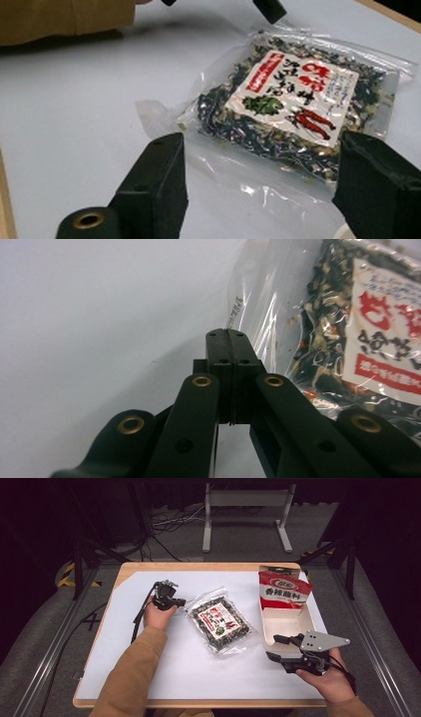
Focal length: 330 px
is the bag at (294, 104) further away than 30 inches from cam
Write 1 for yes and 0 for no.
0
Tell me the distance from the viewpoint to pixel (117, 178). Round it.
10 inches
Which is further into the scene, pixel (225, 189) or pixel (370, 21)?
pixel (370, 21)
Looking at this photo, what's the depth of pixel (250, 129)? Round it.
11 inches
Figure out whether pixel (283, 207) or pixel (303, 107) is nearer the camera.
pixel (283, 207)
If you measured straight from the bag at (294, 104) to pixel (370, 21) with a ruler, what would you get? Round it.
10 inches
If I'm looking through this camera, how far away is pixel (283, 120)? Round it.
11 inches
